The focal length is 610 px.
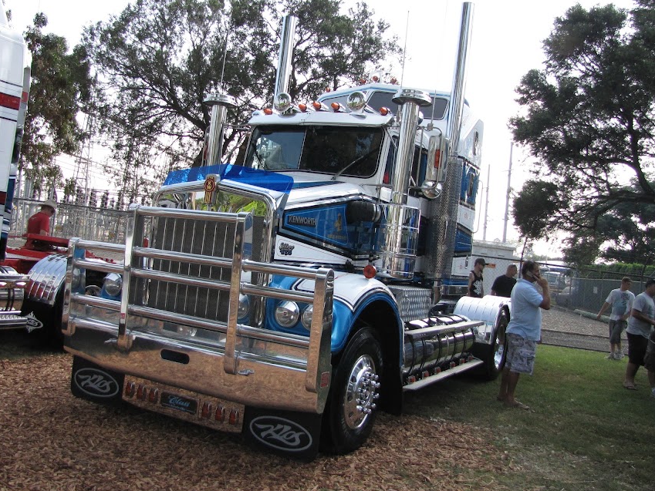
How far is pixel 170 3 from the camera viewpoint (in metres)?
22.2

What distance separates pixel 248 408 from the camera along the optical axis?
411 cm

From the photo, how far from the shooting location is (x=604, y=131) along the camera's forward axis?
64.7 ft

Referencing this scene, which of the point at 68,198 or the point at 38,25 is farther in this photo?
the point at 68,198

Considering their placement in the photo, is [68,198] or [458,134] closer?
[458,134]

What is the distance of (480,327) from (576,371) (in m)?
3.13

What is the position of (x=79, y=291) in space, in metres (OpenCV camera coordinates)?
(-1.85, 0.35, 4.52)

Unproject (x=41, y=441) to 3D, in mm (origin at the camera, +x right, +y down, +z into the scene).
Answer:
(-2009, 1376, 4235)

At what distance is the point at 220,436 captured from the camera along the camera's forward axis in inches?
186

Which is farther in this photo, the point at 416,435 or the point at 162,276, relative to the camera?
the point at 416,435

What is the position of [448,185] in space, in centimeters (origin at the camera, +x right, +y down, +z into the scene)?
(142, -71, 714)

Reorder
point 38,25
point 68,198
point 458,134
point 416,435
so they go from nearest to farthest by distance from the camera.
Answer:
point 416,435
point 458,134
point 38,25
point 68,198

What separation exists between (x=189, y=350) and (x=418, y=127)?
3.34 m

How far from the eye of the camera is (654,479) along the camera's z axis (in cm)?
481

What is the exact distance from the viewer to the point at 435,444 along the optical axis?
202 inches

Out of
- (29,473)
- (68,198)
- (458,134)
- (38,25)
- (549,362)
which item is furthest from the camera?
(68,198)

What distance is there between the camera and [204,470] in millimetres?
4007

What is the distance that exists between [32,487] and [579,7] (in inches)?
846

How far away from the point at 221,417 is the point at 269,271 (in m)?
1.10

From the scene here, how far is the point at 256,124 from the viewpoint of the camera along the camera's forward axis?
6831 mm

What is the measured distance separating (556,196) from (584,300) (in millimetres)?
5610

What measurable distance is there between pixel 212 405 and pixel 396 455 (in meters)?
1.55

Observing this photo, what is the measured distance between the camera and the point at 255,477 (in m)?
3.98
